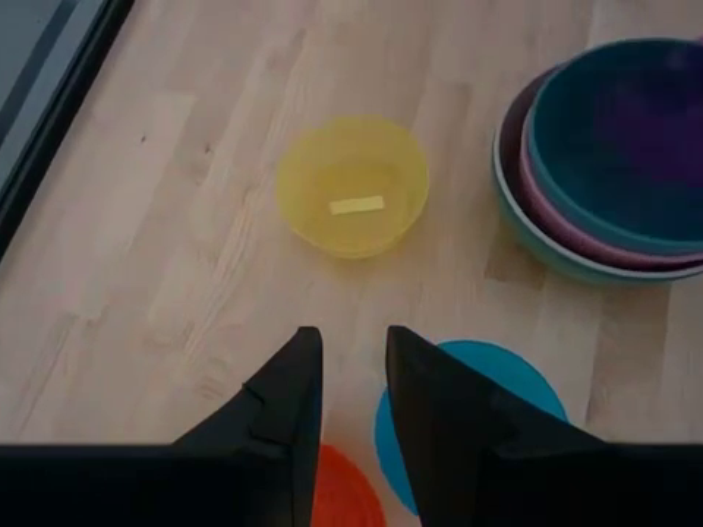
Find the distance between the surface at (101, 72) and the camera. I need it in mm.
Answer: About 493 mm
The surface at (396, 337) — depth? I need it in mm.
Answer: About 103 mm
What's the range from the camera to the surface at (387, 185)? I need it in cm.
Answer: About 41.0 cm
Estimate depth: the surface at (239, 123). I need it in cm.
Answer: About 45.1 cm
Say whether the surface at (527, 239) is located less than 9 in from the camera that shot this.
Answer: No
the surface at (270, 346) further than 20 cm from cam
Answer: Yes
